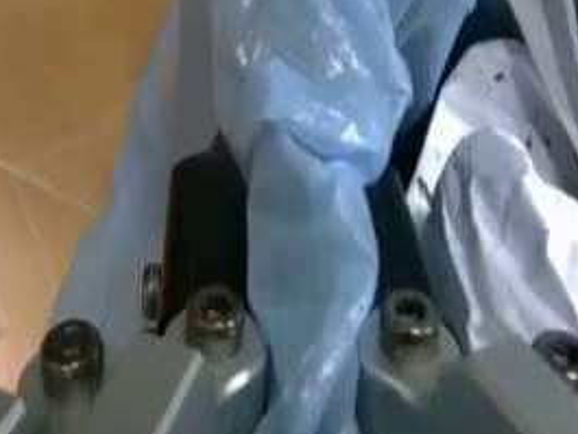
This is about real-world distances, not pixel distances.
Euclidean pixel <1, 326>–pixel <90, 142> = 7.1 in.
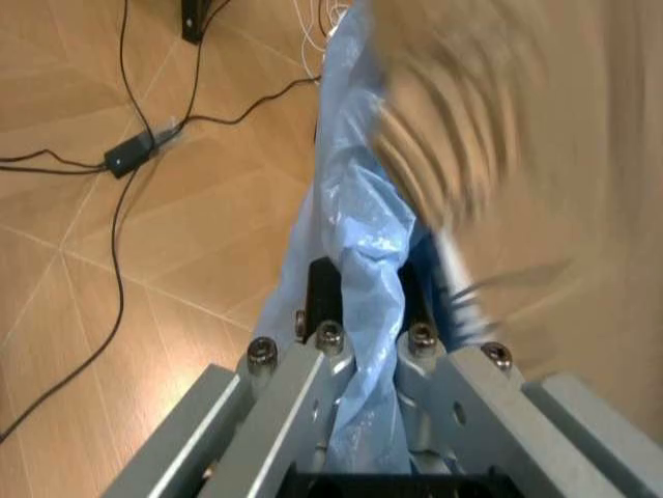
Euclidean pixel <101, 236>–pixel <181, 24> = 24.9 in.
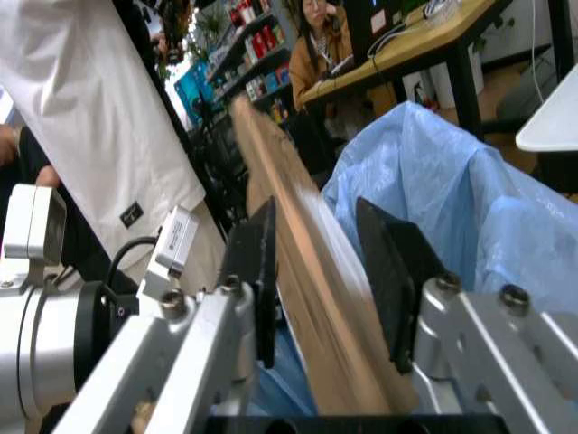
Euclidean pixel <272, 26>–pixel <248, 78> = 21.9 in.
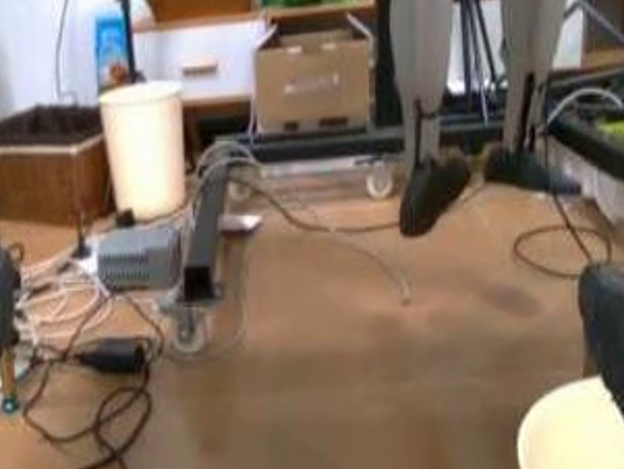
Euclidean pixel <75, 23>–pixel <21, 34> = 8.8 in.
